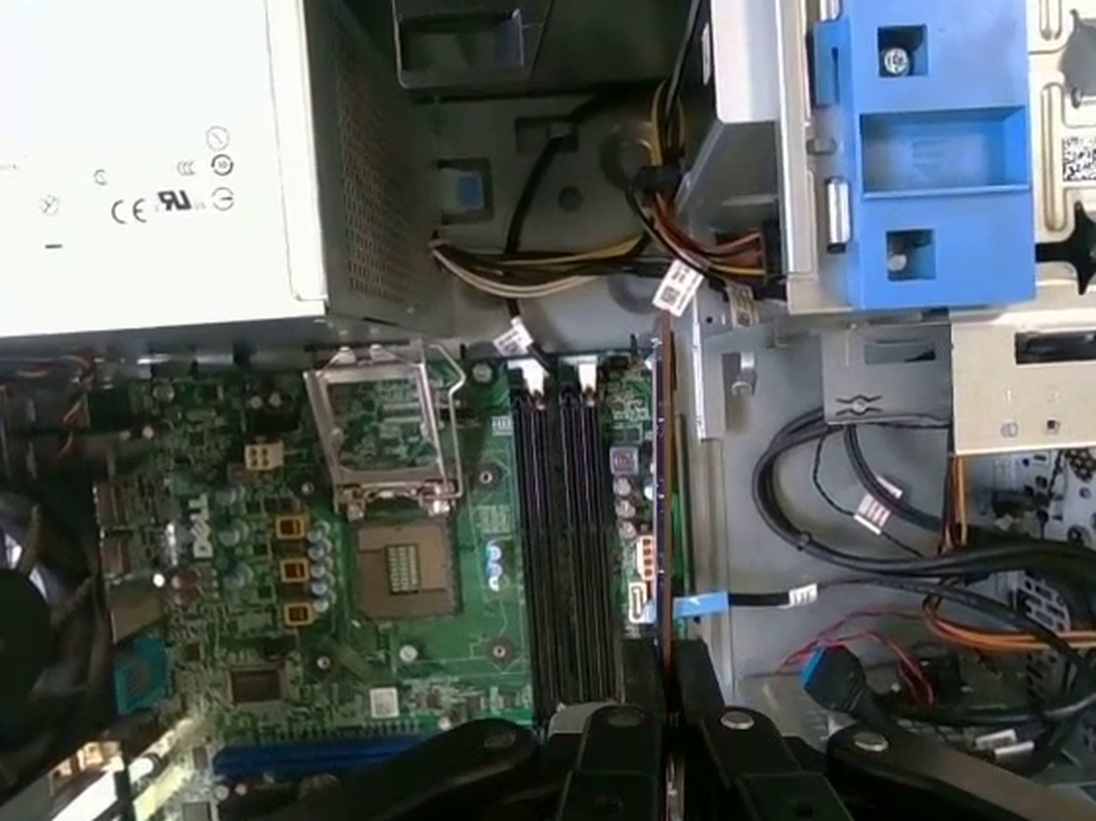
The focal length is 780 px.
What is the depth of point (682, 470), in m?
0.333
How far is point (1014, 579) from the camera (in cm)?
34.6
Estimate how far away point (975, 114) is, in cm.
16.8
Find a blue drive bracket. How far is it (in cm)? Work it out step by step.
Location: (919, 69)
Edge pixels: (819, 130), (1028, 121)
Size in the image = √((1028 - 819)² + (130 - 121)²) = 209 px
Actual size ≈ 4.5 cm
Distance from the camera = focal length · actual size / size in the image = 780 · 4.5 / 209 = 16.8 cm
